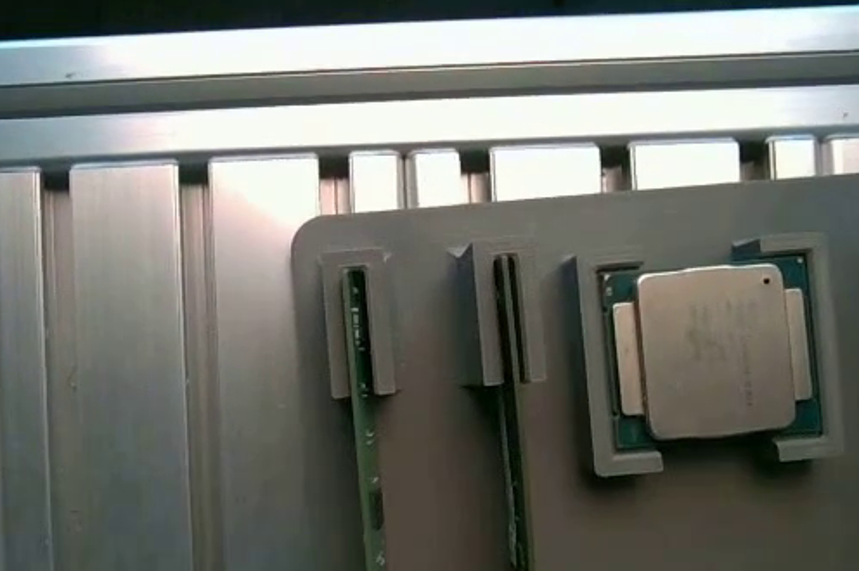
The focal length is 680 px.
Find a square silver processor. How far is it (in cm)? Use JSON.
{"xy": [714, 324], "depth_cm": 17.0}
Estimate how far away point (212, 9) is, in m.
1.06
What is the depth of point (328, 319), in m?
0.17
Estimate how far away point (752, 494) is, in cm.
18.4
